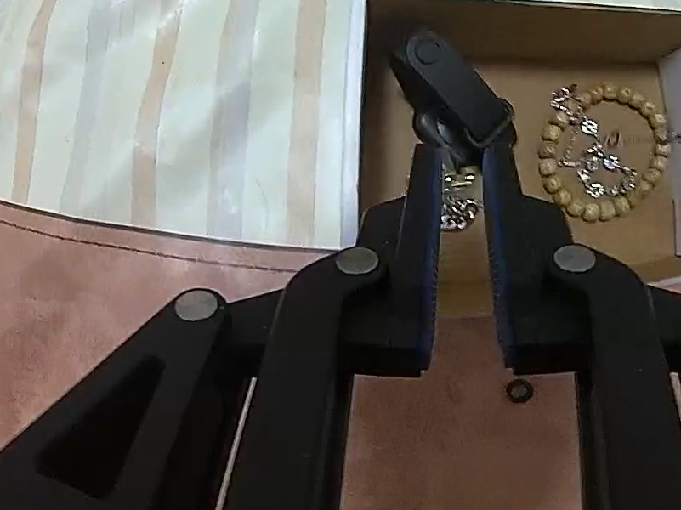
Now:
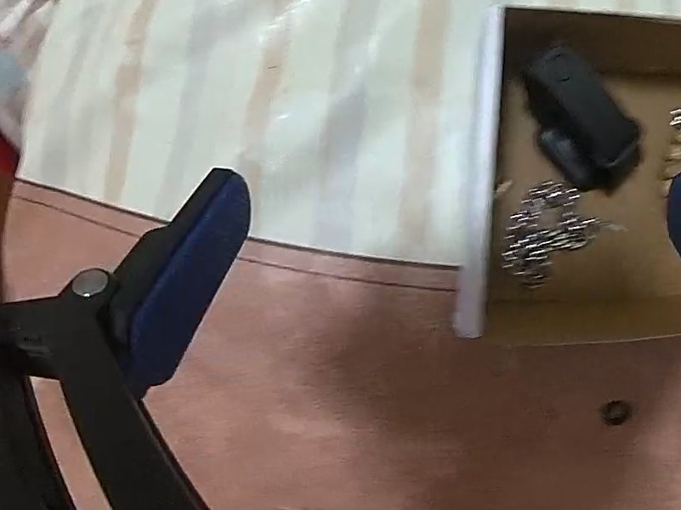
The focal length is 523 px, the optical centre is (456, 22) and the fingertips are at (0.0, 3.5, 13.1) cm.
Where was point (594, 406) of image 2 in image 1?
[498, 385]
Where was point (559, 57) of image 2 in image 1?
[426, 41]
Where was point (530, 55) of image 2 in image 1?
[400, 40]
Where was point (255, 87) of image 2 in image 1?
[148, 83]
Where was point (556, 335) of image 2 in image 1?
[435, 310]
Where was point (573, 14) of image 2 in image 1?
out of view
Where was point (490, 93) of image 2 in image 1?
[354, 77]
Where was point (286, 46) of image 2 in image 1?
[175, 41]
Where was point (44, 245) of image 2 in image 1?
out of view
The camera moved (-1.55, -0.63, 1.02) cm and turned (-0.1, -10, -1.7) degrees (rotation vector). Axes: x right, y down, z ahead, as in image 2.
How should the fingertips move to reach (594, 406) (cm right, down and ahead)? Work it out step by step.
Same point in image 1: (498, 385)
Lens distortion: too large to triangulate
Estimated depth ≈ 19.3 cm
Right of the camera ≈ 6.6 cm
Down from the camera ≈ 18.3 cm
From the fingertips = (right, down, depth) - fingertips = (6.6, 18.3, 19.3) - (0.0, 3.5, 13.1) = (6.6, 14.8, 6.2) cm
Would closing now pinch that exact spot? no
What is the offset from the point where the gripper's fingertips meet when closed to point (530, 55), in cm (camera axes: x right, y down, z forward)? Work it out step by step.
Same point in image 1: (400, 40)
Lens distortion: small
Corrected for the turn = (400, 40) rotated by (0.1, 10, 1.7) degrees = (491, 39)
Disparity in x = 491 - 530 = -39 px
Pixels from centre = 491 - 456 = 35 px
Depth = (focal length × move right - pixels from centre × move ahead) / disparity = (523 × (-1.55) - 35 × 1.02) / (-39) = (-810.65 - 35.7) / (-39) = -846.35 / (-39) = 21.7 cm
Right of the camera = (x - centre x) × depth / focal length = (530 - 456) × 21.7 / 523 = 3.1 cm
Down from the camera = (y - centre y) × depth / focal length = (55 - 22) × 21.7 / 523 = 1.4 cm
From the fingertips = (right, down, depth) - fingertips = (3.1, 1.4, 21.7) - (0.0, 3.5, 13.1) = (3.1, -2.1, 8.6) cm
Would closing now pinch that exact spot? no
